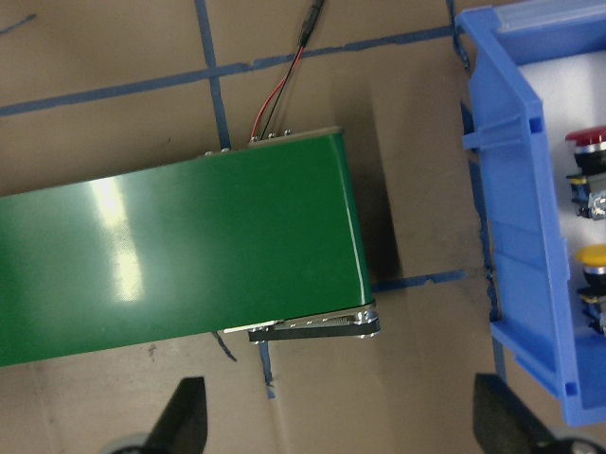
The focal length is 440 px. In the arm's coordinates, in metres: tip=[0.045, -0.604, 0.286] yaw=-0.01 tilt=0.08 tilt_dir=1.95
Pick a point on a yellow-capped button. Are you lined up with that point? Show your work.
Yellow-capped button: pixel (592, 255)
Spot straight below the gripper: (327, 285)
Offset right in the picture ~ 0.235 m
Offset up in the picture ~ 0.019 m
Picture right, in the arm's axes = (cos(yaw), sin(yaw)) = (cos(-0.01), sin(-0.01)) = (1.000, -0.010)
Picture up, in the arm's axes = (-sin(yaw), cos(yaw)) = (0.010, 1.000)
Move = offset right * picture right + offset up * picture up = 0.235 * (1.000, -0.010) + 0.019 * (0.010, 1.000) = (0.235, 0.017) m
New position = tip + move = (0.045, -0.604) + (0.235, 0.017) = (0.280, -0.587) m
Length of the move = sqrt(0.235**2 + 0.017**2) = 0.236 m
Lined up (within 0.02 m)? 0.236 >= 0.02, so no
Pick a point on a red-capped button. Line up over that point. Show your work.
Red-capped button: pixel (590, 136)
Spot straight below the gripper: (327, 285)
Offset right in the picture ~ 0.224 m
Offset up in the picture ~ 0.122 m
Picture right, in the arm's axes = (cos(yaw), sin(yaw)) = (cos(-0.01), sin(-0.01)) = (1.000, -0.010)
Picture up, in the arm's axes = (-sin(yaw), cos(yaw)) = (0.010, 1.000)
Move = offset right * picture right + offset up * picture up = 0.224 * (1.000, -0.010) + 0.122 * (0.010, 1.000) = (0.225, 0.120) m
New position = tip + move = (0.045, -0.604) + (0.225, 0.120) = (0.270, -0.484) m
Length of the move = sqrt(0.225**2 + 0.120**2) = 0.255 m
Lined up already (within 0.02 m)? 0.255 >= 0.02, so no
